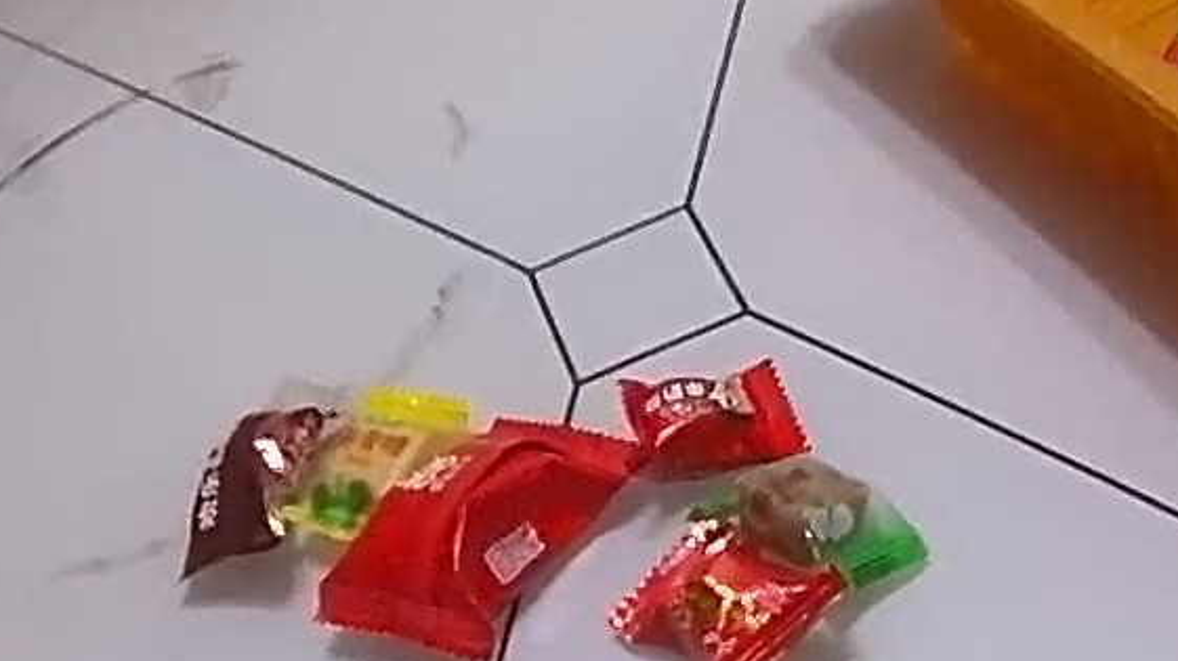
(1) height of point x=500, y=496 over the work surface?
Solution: Its height is 2.5 centimeters.
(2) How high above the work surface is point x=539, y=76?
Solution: It's 0.0 centimeters up.
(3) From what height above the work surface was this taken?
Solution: It's 27.5 centimeters up.
